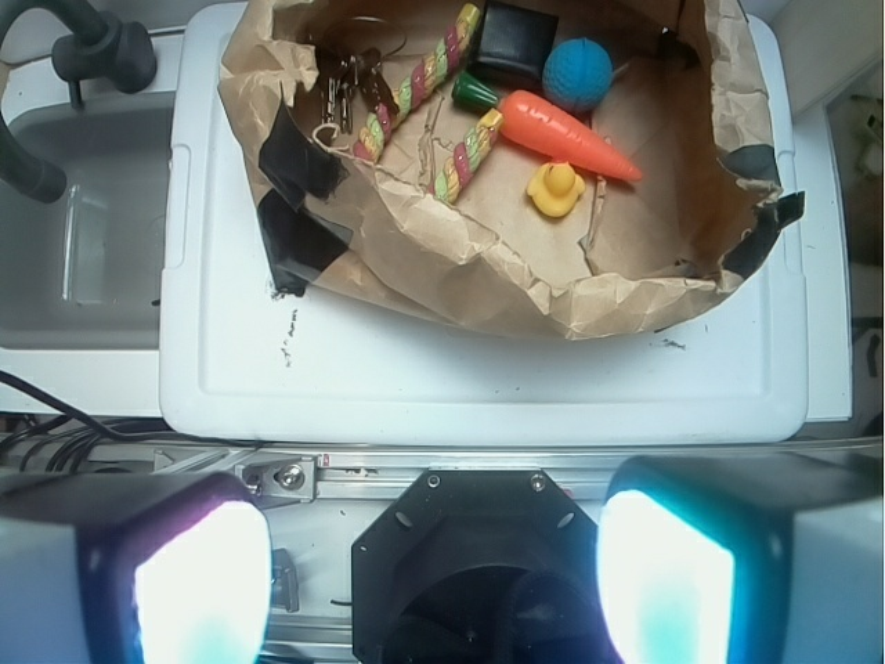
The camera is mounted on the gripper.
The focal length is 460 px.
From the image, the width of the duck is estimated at 0.028 m.
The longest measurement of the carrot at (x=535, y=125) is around 0.094 m.
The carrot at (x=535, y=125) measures 0.023 m across.
